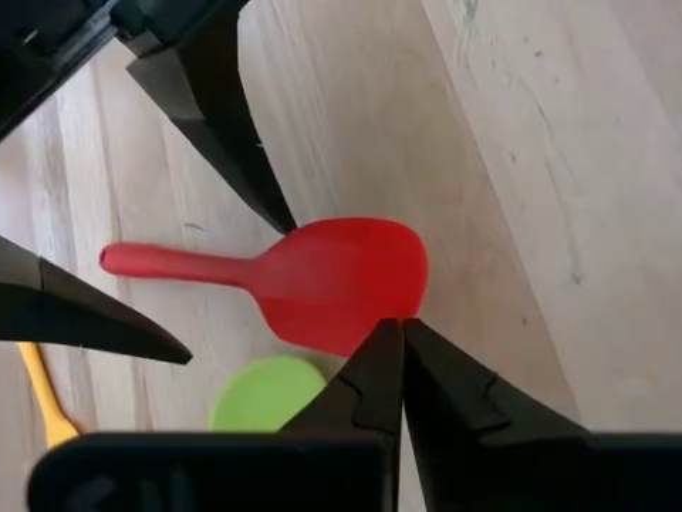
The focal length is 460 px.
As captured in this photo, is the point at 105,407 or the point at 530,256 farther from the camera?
the point at 105,407

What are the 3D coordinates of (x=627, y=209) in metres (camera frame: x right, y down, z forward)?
(0.076, -0.012, 0.120)

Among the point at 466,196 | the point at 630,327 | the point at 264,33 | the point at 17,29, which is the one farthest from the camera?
the point at 264,33

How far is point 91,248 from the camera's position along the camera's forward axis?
10.48 inches

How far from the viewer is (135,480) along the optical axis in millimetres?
36

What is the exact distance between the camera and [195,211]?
217 mm

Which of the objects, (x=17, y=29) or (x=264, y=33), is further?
(x=264, y=33)

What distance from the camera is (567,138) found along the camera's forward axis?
13.0 centimetres

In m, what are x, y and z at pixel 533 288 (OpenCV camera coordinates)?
(0.056, 0.009, 0.132)

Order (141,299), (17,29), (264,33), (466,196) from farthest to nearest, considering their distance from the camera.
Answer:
1. (141,299)
2. (264,33)
3. (466,196)
4. (17,29)

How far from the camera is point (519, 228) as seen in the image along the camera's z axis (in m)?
0.14

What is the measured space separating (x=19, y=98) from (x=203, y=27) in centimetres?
4.8

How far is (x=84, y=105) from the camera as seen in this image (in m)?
0.29

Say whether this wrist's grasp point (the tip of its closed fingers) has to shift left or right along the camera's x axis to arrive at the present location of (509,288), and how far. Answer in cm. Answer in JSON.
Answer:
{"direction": "right", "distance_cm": 3.7}

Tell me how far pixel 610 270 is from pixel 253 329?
0.13 meters

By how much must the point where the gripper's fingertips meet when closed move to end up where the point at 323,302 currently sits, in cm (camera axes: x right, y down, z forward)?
(-1.8, -0.7, 1.6)

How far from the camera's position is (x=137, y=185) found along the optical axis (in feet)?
0.81

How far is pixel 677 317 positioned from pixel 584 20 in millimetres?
85

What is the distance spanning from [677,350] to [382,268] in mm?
76

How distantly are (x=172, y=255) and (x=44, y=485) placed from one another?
17.8 cm

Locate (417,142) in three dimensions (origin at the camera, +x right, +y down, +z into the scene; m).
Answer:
(0.026, -0.038, 0.156)

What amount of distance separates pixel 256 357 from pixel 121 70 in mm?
188

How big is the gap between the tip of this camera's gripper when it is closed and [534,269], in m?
0.05

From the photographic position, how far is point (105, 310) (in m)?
0.13

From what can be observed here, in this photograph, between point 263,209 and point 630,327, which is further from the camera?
point 263,209

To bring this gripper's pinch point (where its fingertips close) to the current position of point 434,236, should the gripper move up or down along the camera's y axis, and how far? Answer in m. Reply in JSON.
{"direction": "up", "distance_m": 0.025}

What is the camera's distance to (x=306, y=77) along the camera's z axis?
18.6cm
